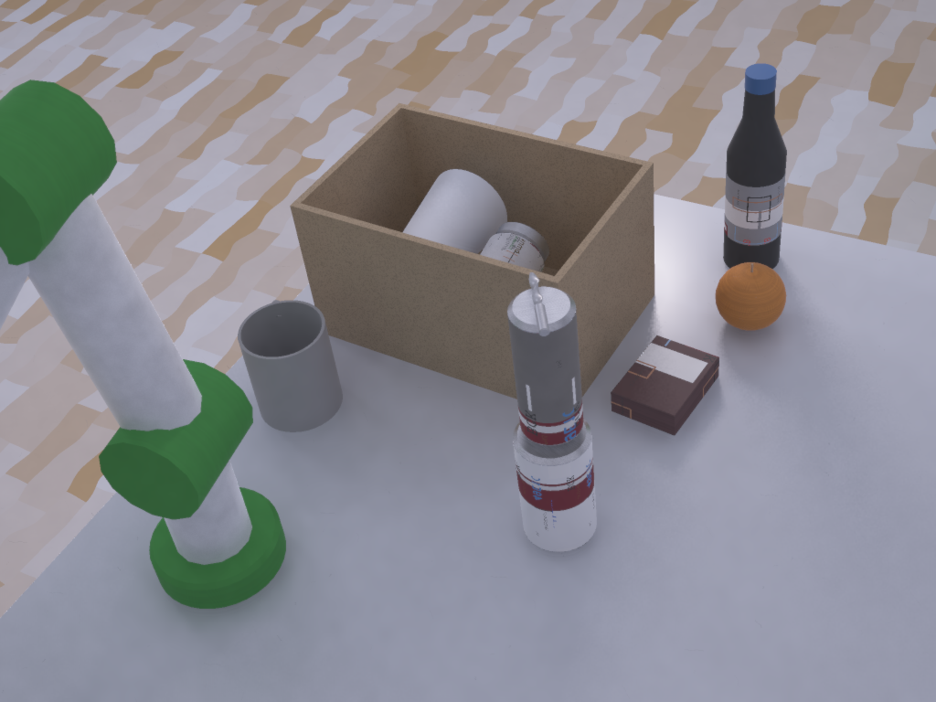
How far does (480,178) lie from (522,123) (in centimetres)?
166.5

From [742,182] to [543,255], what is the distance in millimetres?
216

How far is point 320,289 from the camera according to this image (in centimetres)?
134.2

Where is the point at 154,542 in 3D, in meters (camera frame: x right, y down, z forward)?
(-0.280, 0.171, 1.153)

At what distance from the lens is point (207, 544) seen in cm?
111.1

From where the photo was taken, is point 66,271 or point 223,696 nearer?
point 66,271

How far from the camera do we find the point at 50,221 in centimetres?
87.7

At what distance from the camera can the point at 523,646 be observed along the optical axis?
3.518 feet

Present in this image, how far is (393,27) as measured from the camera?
3.37 metres

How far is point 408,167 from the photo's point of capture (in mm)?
1436

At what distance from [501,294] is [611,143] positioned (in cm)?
174.5

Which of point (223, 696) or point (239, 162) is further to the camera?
point (239, 162)

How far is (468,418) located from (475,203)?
0.739ft

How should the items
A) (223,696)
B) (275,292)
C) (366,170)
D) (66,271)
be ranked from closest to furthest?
(66,271), (223,696), (366,170), (275,292)

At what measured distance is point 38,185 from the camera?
862mm

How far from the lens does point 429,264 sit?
1223mm

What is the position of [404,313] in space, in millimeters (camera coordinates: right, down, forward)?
(-64, -37, 1293)
